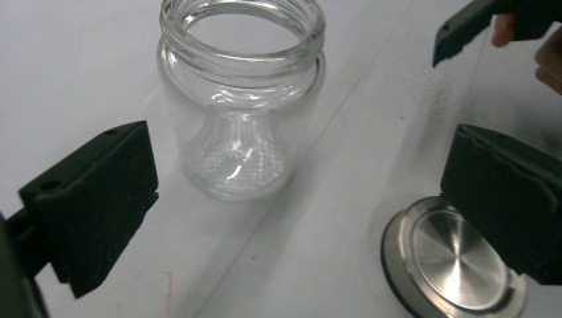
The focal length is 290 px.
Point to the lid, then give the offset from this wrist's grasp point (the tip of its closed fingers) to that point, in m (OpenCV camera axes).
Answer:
[457,265], offset (0.091, 0.062, 0.047)

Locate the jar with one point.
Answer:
(241, 100)

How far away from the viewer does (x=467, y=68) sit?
29.2 cm

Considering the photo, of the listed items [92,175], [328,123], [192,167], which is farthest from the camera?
[328,123]

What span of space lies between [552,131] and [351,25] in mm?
210

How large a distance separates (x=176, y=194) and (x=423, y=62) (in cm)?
26.1

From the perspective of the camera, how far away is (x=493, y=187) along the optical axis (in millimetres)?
68

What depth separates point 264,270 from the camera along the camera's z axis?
0.15 meters

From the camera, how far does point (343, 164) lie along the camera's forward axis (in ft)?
0.66

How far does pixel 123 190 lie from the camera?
72 mm

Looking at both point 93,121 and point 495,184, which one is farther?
point 93,121

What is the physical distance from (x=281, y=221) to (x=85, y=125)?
14.5 centimetres

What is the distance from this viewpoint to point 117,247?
6.9 cm

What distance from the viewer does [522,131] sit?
0.25 m

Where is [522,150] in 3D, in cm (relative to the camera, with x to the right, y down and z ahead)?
(5.7, -0.2, 6.7)

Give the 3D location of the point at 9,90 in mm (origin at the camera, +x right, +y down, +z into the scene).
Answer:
(-186, -47, 196)

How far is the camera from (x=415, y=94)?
25.6 cm

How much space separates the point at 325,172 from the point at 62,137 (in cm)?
17.2

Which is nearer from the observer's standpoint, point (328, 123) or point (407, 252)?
point (407, 252)
